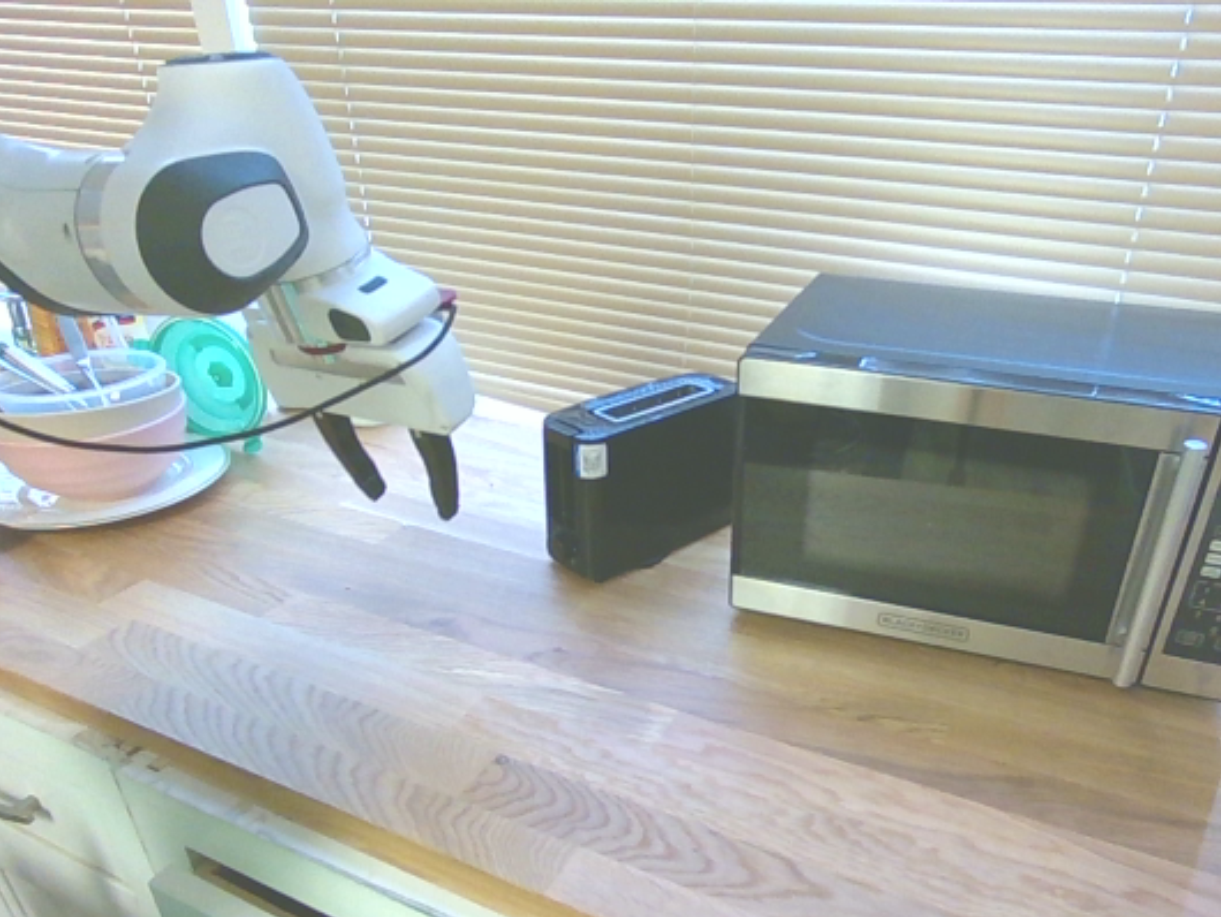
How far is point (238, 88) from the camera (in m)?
0.530
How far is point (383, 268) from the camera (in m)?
0.635
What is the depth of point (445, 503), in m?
0.735
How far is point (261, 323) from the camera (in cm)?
68.3
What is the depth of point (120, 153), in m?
0.509
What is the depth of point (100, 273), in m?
0.517
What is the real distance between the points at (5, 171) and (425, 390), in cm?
25.7
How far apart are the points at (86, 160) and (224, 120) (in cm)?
7.9
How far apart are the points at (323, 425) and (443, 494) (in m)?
0.117
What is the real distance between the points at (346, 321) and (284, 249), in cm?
6.9
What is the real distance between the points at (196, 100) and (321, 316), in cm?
14.0
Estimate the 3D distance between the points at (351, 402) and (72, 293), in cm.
18.9
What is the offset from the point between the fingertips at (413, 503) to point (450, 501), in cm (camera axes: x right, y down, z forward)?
4.0, 0.0, -3.4
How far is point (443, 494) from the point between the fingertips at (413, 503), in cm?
5.9
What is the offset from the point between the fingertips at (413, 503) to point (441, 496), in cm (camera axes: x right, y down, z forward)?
3.7, -0.3, -4.7
